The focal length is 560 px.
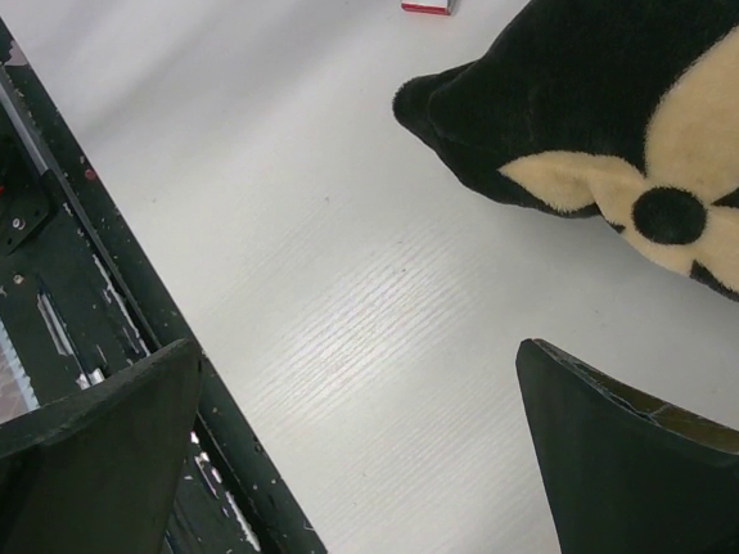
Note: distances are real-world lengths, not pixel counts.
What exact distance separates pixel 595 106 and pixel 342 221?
0.730 ft

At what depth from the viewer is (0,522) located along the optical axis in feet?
0.216

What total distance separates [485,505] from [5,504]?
320mm

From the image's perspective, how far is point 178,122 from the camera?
1.623 ft

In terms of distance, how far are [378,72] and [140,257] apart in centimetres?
25.7

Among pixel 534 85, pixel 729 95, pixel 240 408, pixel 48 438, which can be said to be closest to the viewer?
pixel 48 438

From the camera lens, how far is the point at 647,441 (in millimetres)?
82

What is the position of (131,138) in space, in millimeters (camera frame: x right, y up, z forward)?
(-219, 128, 510)

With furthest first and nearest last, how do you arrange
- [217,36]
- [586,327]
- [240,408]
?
[217,36] > [240,408] > [586,327]

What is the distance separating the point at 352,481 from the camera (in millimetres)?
373

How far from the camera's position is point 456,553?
0.341 meters

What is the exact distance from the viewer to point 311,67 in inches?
18.03

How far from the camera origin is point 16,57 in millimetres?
600

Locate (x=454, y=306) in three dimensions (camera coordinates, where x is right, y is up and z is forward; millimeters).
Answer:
(57, -20, 376)

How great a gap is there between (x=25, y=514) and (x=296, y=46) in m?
0.457

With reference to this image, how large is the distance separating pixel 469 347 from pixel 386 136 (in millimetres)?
170

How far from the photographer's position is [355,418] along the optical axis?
38.2cm

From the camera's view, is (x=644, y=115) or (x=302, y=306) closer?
(x=644, y=115)

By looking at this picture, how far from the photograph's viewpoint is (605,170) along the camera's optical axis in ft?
0.817

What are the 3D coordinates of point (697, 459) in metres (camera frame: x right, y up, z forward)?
(0.042, -0.023, 0.071)

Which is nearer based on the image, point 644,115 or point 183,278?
point 644,115

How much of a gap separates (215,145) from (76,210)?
6.54 inches

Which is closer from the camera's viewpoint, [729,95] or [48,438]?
[48,438]
